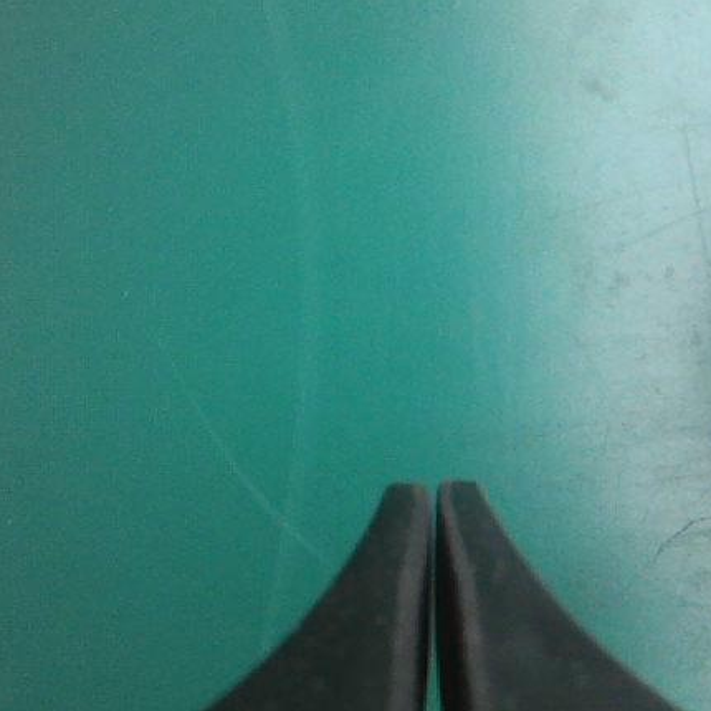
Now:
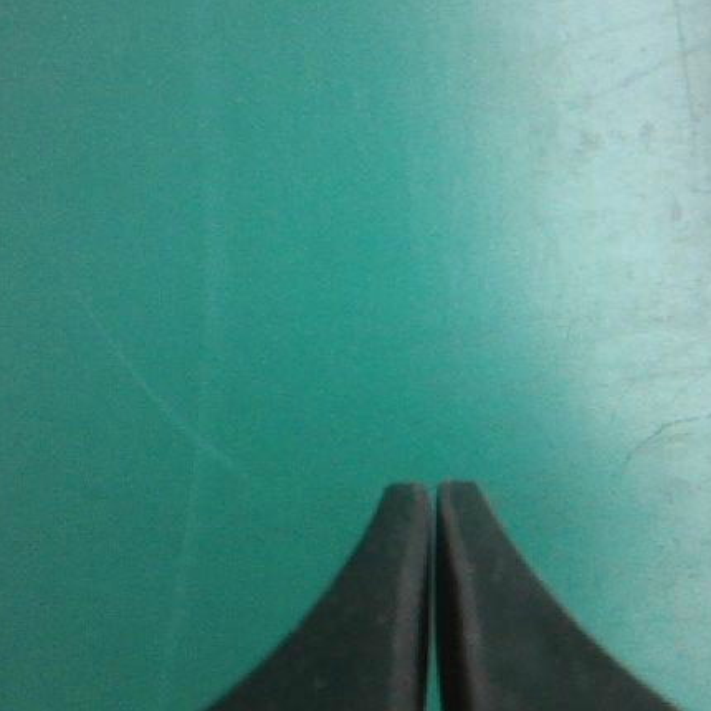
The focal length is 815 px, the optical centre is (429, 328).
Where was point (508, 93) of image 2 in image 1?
[555, 240]
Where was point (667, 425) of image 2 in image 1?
[693, 522]
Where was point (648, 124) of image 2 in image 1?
[671, 267]
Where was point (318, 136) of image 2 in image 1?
[397, 271]
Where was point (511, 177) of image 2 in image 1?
[557, 307]
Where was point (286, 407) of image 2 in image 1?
[361, 496]
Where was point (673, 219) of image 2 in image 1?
[694, 344]
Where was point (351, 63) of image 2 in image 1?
[426, 215]
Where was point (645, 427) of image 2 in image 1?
[674, 522]
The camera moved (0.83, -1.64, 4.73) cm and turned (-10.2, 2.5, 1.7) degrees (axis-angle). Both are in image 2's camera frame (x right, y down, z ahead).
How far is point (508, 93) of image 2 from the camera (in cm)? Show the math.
In image 1: (555, 240)
Lens distortion: small
With the camera's turn undone = (555, 240) rotated by (10.2, -2.5, -1.7) degrees = (518, 86)
Parallax in x = 518 - 508 = 10 px
Pixels from centre = 518 - 429 = 89 px
Depth = (focal length * move right - pixels from centre * move ahead) / parallax = (815 * 0.83 - 89 * 4.73) / 10 = (676.45 - 420.97) / 10 = 255.48 / 10 = 25.5 cm
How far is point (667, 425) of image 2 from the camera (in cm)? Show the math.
In image 1: (693, 522)
Lens distortion: small
With the camera's turn undone = (693, 522) rotated by (10.2, -2.5, -1.7) degrees = (651, 365)
Parallax in y = 365 - 425 = -60 px
Pixels from centre = 365 - 328 = 37 px
Depth = (focal length * move down - pixels from centre * move ahead) / parallax = (815 * (-1.64) - 37 * 4.73) / (-60) = (-1336.6 - 175.01) / (-60) = -1511.61 / (-60) = 25.2 cm
